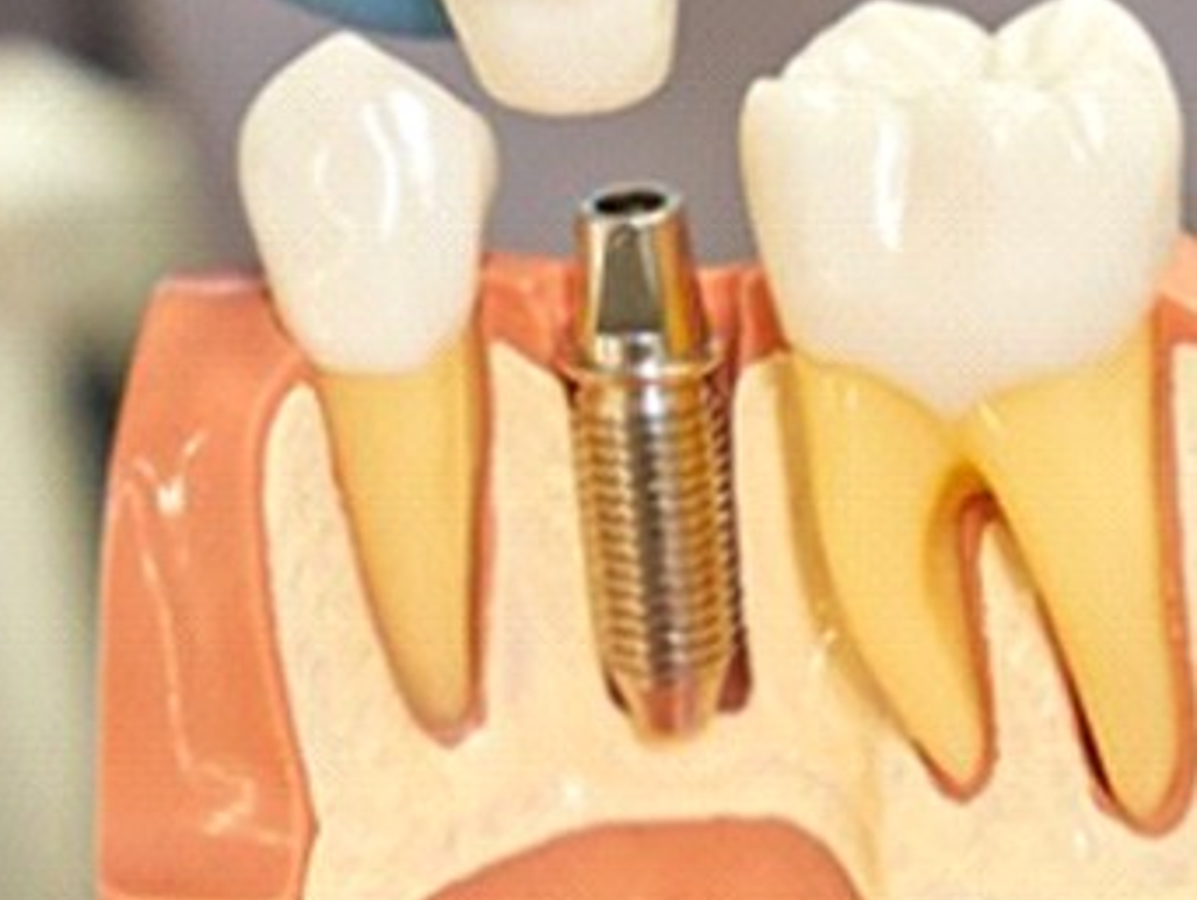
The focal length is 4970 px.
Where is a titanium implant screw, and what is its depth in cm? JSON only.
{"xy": [656, 464], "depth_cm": 38.7}
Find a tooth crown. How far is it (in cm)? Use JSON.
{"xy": [964, 190], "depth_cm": 37.1}
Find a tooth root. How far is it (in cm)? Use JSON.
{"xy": [1097, 555], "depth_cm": 38.3}
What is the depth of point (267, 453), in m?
0.396
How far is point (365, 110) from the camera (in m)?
0.390
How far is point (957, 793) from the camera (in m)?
0.391
